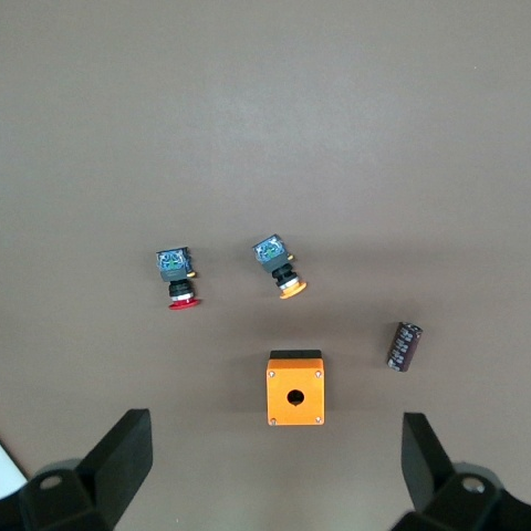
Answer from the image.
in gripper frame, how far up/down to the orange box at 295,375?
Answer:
down: 12.1 centimeters
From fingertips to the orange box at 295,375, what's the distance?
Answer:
38.8 centimeters
